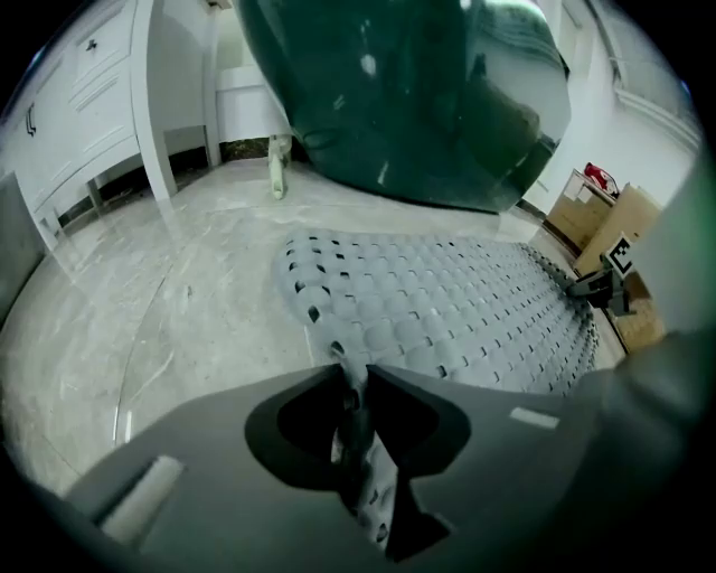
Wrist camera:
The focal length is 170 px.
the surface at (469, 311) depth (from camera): 15.2 centimeters
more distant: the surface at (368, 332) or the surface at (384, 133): The surface at (384, 133)
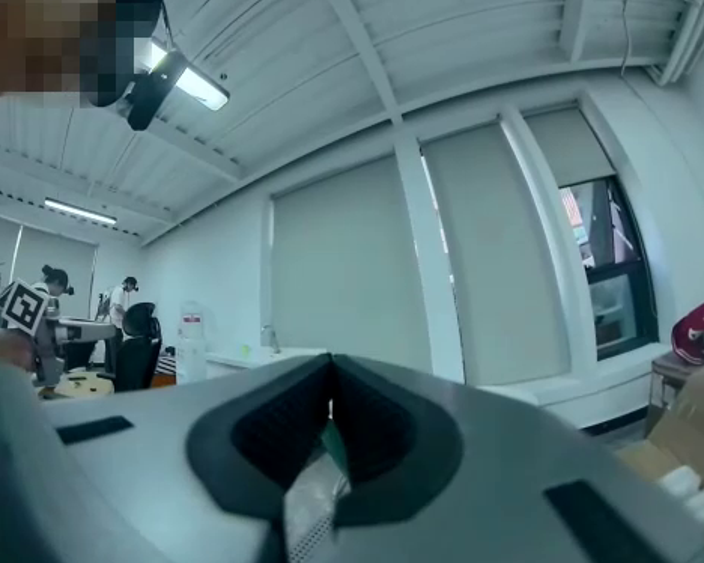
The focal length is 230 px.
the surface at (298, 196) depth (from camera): 237.7 centimeters
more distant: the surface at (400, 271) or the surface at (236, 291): The surface at (236, 291)
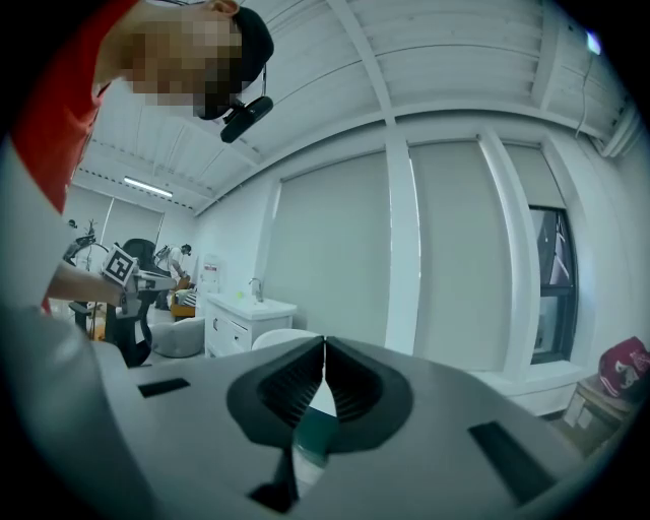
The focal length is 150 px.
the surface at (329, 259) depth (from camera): 152.5 centimeters
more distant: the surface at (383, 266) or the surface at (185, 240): The surface at (185, 240)
